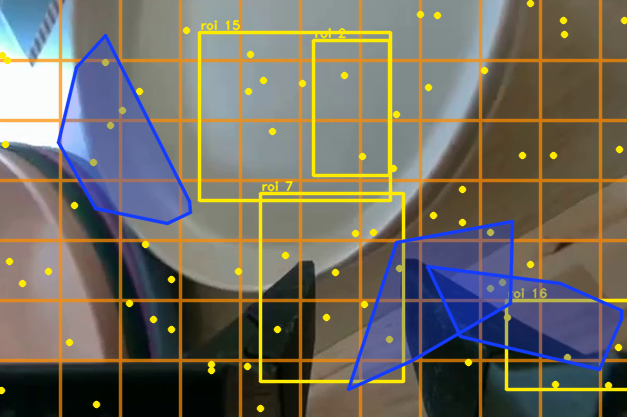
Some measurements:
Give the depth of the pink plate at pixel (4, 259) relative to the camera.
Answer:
I'd say 23.8 centimeters.
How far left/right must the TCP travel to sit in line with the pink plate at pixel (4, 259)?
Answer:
Estimate: 20.2 centimeters left.
